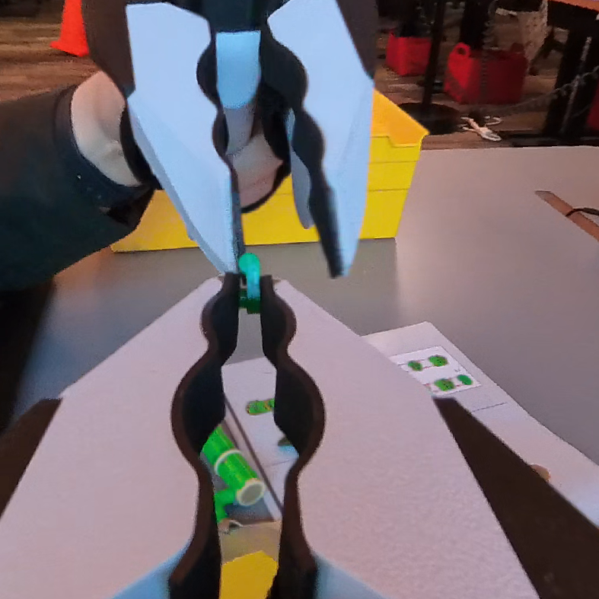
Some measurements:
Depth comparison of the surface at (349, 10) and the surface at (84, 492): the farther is the surface at (349, 10).
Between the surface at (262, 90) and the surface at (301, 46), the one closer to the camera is the surface at (301, 46).
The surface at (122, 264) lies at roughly 52.5 cm from the camera.
